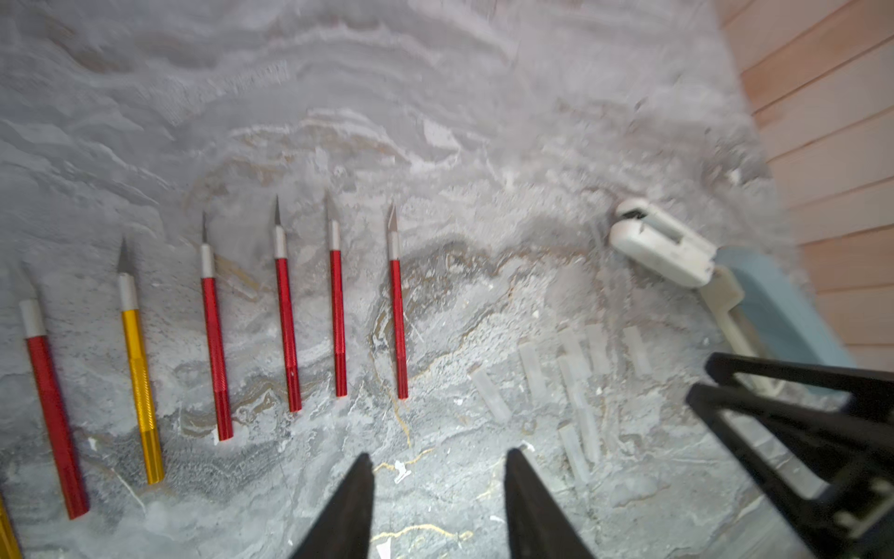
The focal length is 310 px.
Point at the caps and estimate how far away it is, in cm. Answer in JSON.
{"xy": [531, 367], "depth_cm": 25.3}
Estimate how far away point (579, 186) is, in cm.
29.4
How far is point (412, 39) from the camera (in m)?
0.262
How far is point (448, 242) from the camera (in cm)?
25.0
